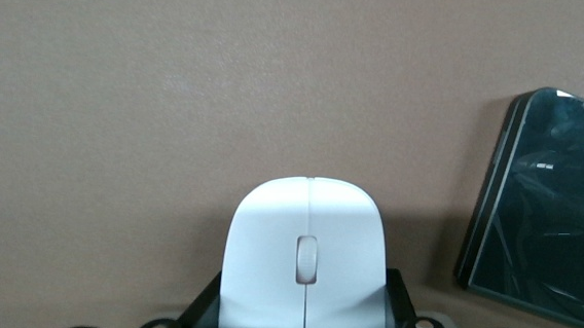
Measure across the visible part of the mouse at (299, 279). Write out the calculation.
Physical size ≈ 5.7 cm
Opposite edges: (221, 279), (385, 279)
Size in pixels = 385 - 221 = 164 px
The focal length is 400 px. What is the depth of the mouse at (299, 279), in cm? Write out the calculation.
Depth = focal length · physical size / size in pixels = 400 · 5.7 / 164 = 13.9 cm
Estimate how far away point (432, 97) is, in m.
0.16
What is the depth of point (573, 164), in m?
0.15
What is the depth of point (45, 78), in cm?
15.3
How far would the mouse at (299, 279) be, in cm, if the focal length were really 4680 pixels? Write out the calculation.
Depth = focal length · physical size / size in pixels = 4680 · 5.7 / 164 = 162.7 cm
